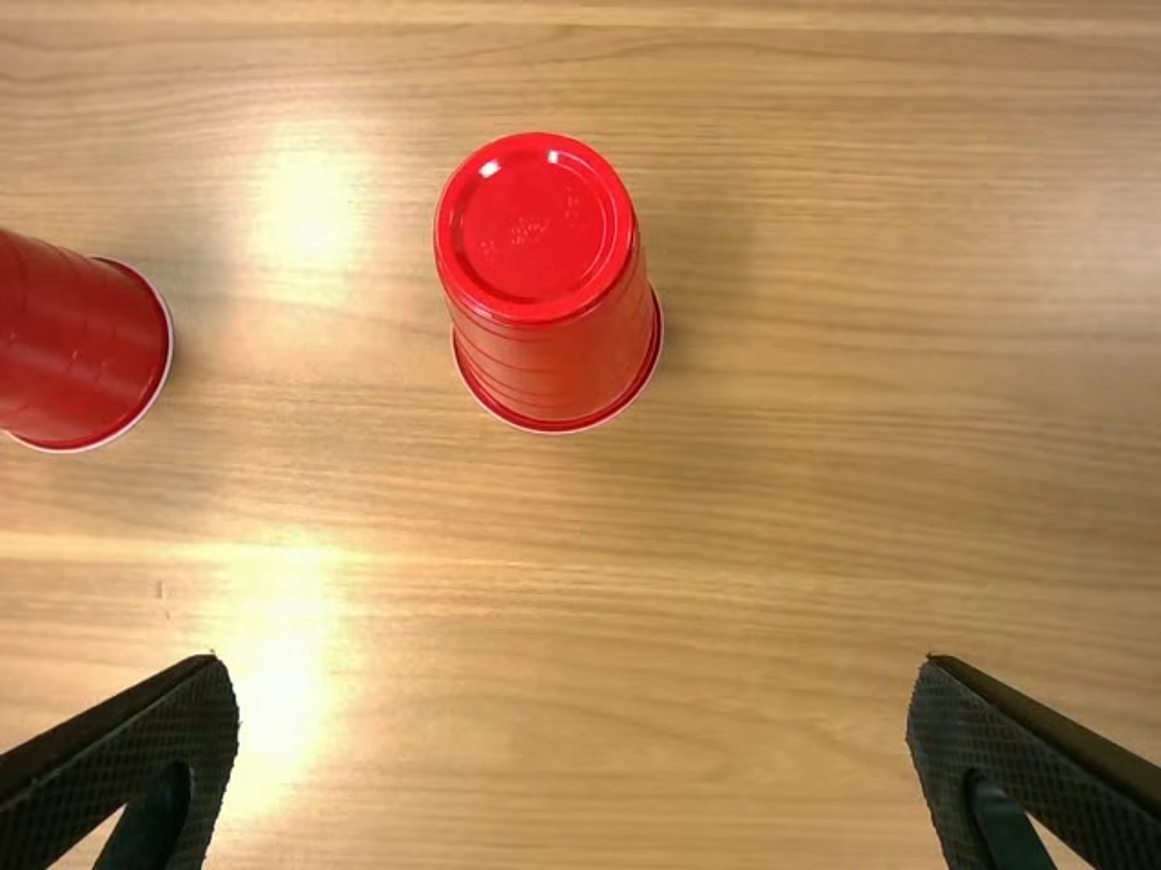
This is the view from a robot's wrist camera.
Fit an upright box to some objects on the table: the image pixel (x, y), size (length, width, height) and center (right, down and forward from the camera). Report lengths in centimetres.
- red plastic cup: [552, 303]; [7.5, 7.5, 11.5]; [-0.9, -4.4, 26.9] cm

